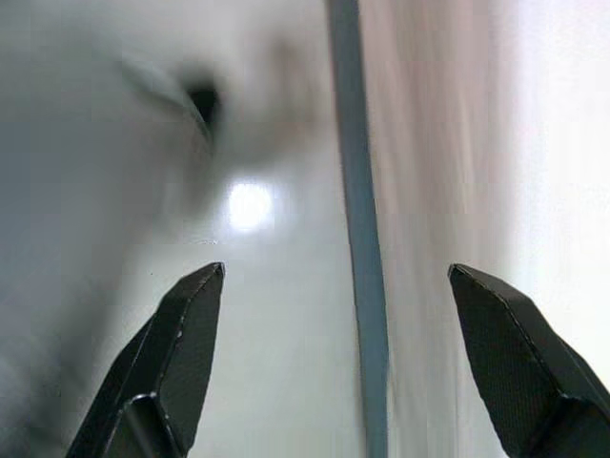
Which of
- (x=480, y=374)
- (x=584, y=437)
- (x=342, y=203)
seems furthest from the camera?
(x=342, y=203)

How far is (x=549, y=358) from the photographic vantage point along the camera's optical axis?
7.2 cm

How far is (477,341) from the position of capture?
94mm

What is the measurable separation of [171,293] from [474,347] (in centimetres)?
7.6

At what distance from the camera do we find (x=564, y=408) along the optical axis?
0.217ft

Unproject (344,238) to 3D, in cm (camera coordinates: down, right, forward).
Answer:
(2.2, 6.4, 62.1)

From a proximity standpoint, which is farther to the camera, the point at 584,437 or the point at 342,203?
the point at 342,203

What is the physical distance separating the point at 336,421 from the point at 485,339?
68.3 centimetres

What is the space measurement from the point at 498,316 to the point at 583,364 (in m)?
0.017

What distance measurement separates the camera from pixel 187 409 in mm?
79

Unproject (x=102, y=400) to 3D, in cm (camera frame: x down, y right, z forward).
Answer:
(3.0, -3.4, 6.5)

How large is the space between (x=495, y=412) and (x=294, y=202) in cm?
52.0

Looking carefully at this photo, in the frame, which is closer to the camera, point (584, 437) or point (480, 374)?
point (584, 437)

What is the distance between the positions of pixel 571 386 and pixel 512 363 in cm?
1.3

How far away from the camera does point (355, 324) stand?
0.659 metres

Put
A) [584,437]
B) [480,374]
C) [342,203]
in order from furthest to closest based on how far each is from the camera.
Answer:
[342,203] → [480,374] → [584,437]

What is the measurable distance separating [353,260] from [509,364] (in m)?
0.550

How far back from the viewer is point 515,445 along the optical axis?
79 mm

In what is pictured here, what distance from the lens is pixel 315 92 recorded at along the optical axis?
575mm

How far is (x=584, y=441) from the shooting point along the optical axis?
6.7 cm

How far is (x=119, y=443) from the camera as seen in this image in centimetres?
5.9

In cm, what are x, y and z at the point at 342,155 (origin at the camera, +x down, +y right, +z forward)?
(-10.6, 5.8, 59.4)
